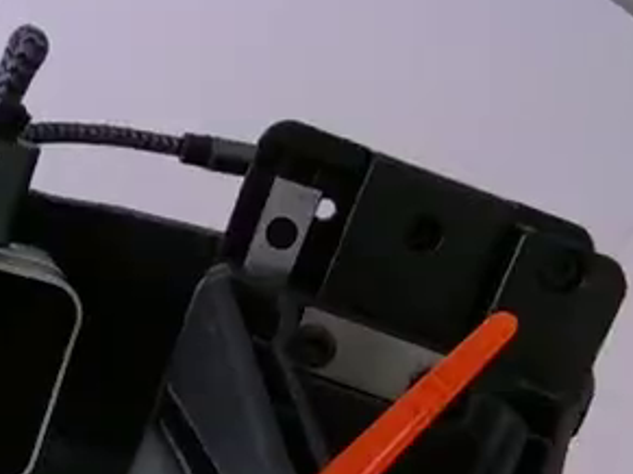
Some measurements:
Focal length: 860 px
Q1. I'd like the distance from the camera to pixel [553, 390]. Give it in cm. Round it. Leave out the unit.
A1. 15

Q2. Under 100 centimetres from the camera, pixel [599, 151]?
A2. Yes

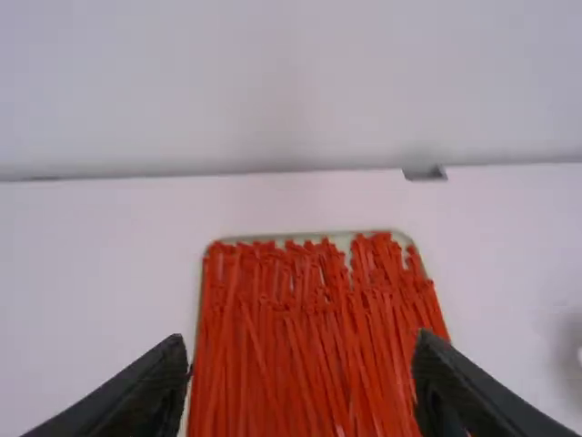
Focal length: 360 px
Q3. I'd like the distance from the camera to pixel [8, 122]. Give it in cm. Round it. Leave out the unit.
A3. 45

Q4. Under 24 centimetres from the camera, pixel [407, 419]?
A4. No

